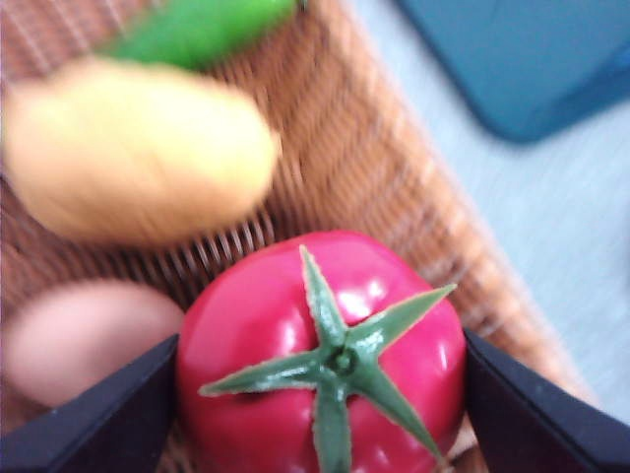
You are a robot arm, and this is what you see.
Looking through the gripper camera, what's the vertical distance between the gripper's aim line and the glossy red tomato located at <320, 326>?
up by 12 mm
Is the fingertip distance to the yellow-orange fruit located at <139, 163> shorter than 200 mm?
[a] No
[b] Yes
b
need to line up on the green pepper located at <198, 30>, how much each way
[a] left by 52 mm, up by 86 mm
[b] right by 52 mm, up by 86 mm
[c] left by 52 mm, down by 86 mm
[d] right by 52 mm, down by 86 mm
a
if the hand moves 200 mm straight ahead, does it still fall short of the green pepper located at <198, 30>
[a] Yes
[b] No
b
